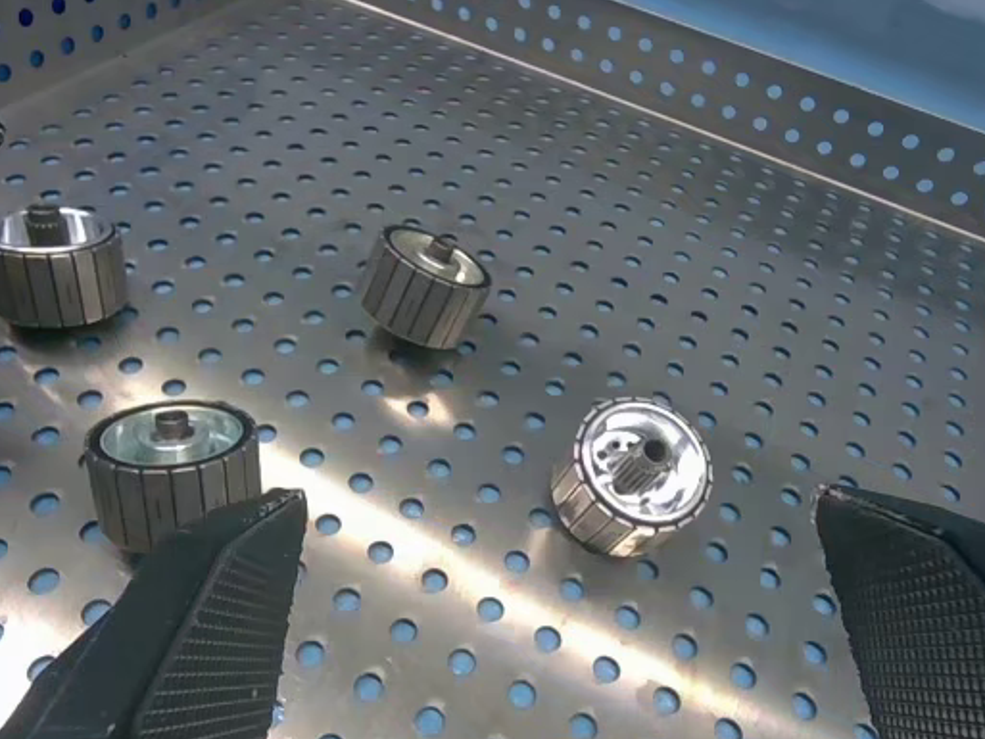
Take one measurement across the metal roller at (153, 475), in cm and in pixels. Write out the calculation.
Actual size ≈ 3.7 cm
Edge pixels: (93, 491), (257, 450)
Size in pixels = √((257 - 93)² + (491 - 450)²) = 169 px
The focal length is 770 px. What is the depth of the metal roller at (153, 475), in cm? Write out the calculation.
Distance = focal length · actual size / size in pixels = 770 · 3.7 / 169 = 16.9 cm
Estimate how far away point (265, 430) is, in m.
0.22
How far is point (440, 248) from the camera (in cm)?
23.6
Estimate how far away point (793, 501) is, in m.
0.23
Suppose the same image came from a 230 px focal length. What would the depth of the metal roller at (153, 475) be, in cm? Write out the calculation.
Distance = focal length · actual size / size in pixels = 230 · 3.7 / 169 = 5.0 cm
